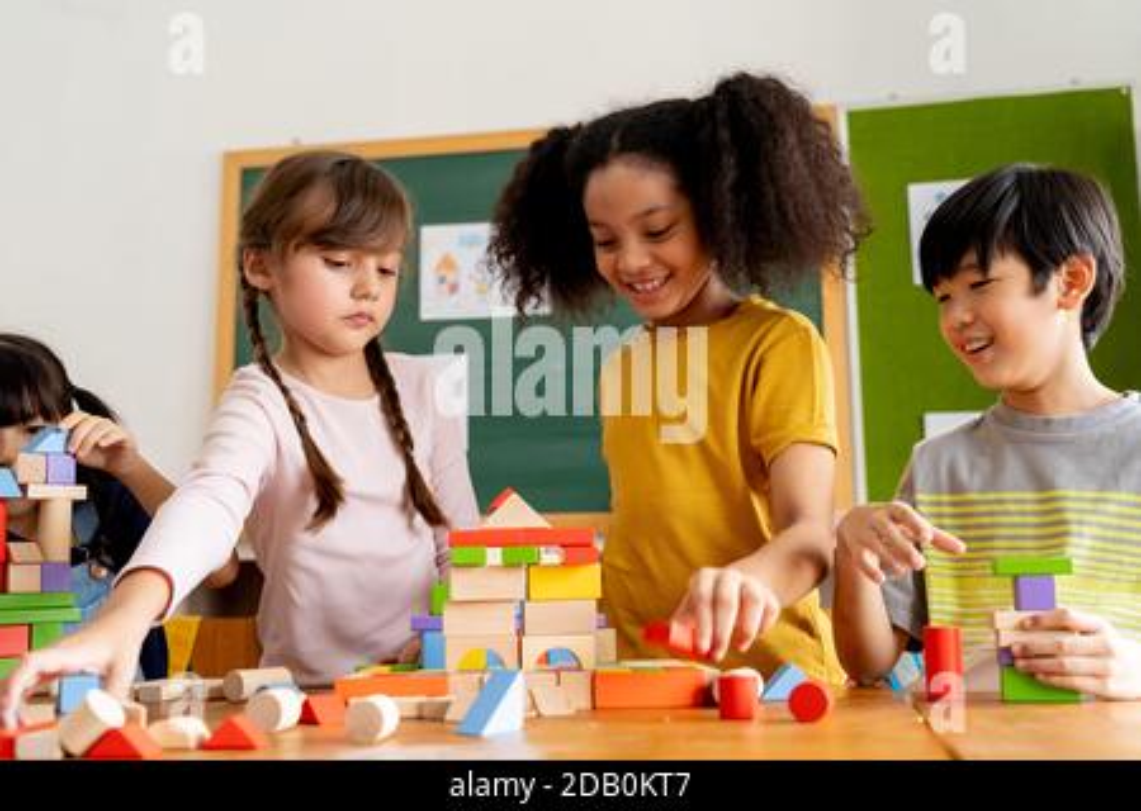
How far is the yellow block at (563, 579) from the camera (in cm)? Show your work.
Edge pixels: (526, 582), (601, 581)
Real size ≈ 4.8 cm
Size in the image = √((601 − 526)² + (582 − 581)²) = 75 px
Focal length ≈ 1200 px
Distance = focal length × real size / size in the image = 1200 × 4.8 / 75 = 76.8 cm
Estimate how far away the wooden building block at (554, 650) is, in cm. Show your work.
Edge pixels: (520, 653), (596, 652)
Real size ≈ 4.9 cm
Size in the image = √((596 − 520)² + (653 − 652)²) = 76 px
Distance = focal length × real size / size in the image = 1200 × 4.9 / 76 = 77.4 cm
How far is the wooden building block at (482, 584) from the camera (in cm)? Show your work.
Edge pixels: (448, 585), (526, 583)
Real size ≈ 5.1 cm
Size in the image = √((526 − 448)² + (585 − 583)²) = 78 px
Distance = focal length × real size / size in the image = 1200 × 5.1 / 78 = 78.5 cm
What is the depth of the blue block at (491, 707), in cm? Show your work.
Edge pixels: (459, 720), (524, 719)
Real size ≈ 3.4 cm
Size in the image = √((524 − 459)² + (720 − 719)²) = 65 px
Distance = focal length × real size / size in the image = 1200 × 3.4 / 65 = 62.8 cm
